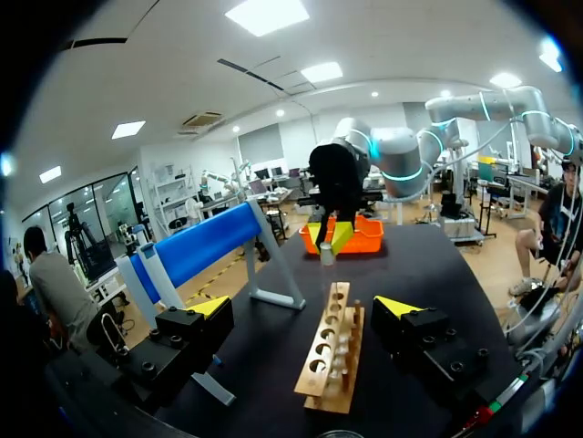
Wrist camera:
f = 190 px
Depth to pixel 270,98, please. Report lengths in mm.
The depth is 3293 mm.
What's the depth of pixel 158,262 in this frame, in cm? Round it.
19 cm, roughly.
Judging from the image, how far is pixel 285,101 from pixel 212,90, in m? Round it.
Around 1.68 m.
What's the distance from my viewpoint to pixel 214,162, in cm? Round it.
Pixel 214,162 sits about 517 cm away.
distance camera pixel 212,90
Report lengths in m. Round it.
It's 2.23 m away.
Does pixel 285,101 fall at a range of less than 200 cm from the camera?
no
